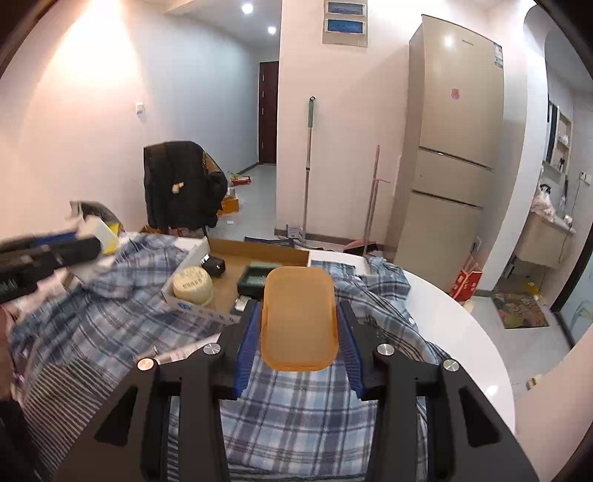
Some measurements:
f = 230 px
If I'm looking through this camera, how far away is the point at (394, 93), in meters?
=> Roughly 1.198 m
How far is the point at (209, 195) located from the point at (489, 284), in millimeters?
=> Roughly 2237 mm
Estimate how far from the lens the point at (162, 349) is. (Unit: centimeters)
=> Roughly 28.8 cm
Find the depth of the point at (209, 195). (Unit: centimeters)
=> Roughly 148.6 cm
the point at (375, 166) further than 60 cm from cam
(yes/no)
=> Yes
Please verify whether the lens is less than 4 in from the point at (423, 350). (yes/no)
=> No
